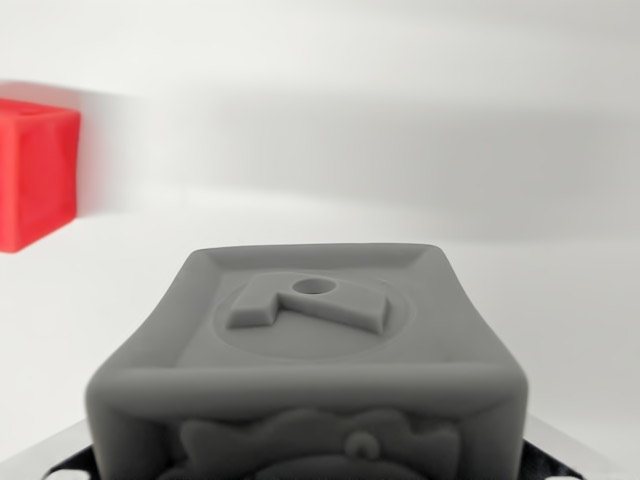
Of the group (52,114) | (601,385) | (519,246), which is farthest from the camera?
(601,385)

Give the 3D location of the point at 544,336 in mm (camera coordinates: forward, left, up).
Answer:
(268, -114, -50)

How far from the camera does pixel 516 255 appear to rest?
10.05 inches

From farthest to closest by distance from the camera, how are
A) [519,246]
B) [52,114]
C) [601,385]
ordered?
1. [601,385]
2. [519,246]
3. [52,114]

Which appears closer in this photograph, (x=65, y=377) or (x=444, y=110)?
(x=444, y=110)

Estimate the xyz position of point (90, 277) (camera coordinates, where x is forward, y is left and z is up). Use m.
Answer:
(0.260, 0.121, -0.018)

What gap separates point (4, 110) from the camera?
21.6 cm

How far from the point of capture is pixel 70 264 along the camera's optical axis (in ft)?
0.846

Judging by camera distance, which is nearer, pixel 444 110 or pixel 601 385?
pixel 444 110

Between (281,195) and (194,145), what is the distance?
4.7 centimetres

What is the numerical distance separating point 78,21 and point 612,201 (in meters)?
0.261

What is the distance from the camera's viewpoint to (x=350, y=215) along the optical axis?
0.250 meters

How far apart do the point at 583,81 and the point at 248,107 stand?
153 mm

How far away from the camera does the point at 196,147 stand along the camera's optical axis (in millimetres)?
241

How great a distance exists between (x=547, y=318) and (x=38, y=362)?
27.1cm

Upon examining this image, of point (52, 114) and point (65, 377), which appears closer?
point (52, 114)

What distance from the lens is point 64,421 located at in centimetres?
28.4

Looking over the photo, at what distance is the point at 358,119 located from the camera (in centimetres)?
23.7

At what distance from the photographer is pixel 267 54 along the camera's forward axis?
22.9cm

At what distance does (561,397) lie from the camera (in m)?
0.278

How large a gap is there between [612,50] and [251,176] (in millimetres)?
174

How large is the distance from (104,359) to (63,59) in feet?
0.497

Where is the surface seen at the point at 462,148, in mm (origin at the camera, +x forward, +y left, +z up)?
(240, -64, 44)
